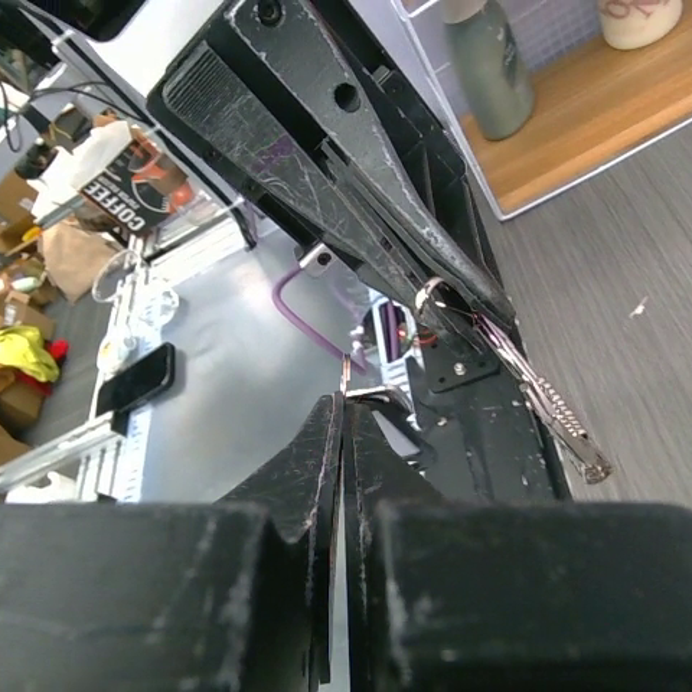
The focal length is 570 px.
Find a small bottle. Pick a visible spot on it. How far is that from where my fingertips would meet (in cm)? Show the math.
Where the fingertips would meet: at (341, 413), depth ≈ 14.9 cm
Small bottle: at (492, 72), depth ≈ 57.4 cm
Forward = object depth − fingertip depth = 57.4 − 14.9 = 42.5 cm
Right of the fingertips ≈ 14.6 cm
Down from the fingertips ≈ -29.7 cm
Straight-line distance = √(forward² + right² + down²) = √(42.5² + 14.6² + (-29.7)²) = 53.9 cm
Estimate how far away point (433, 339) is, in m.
0.550
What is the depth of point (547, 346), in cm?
49.6
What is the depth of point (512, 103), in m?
0.603
